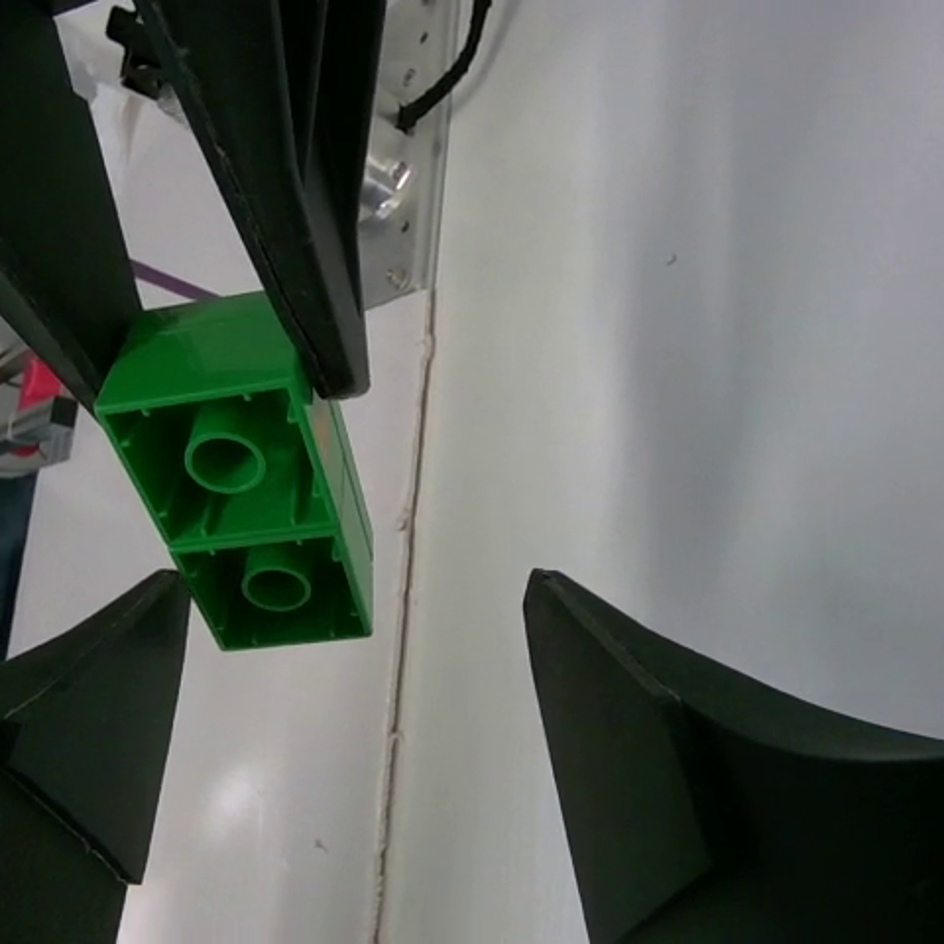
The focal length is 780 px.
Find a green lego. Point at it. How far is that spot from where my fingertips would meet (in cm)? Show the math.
Where the fingertips would meet: at (353, 594), depth ≈ 14.9 cm
Green lego: at (238, 461), depth ≈ 13.0 cm
Forward = object depth − fingertip depth = 13.0 − 14.9 = -1.9 cm
Right of the fingertips ≈ -1.9 cm
Down from the fingertips ≈ -2.5 cm
Straight-line distance = √(forward² + right² + down²) = √((-1.9)² + (-1.9)² + (-2.5)²) = 3.7 cm
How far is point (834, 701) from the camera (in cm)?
23.0
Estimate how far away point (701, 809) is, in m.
0.08
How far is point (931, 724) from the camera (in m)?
0.21
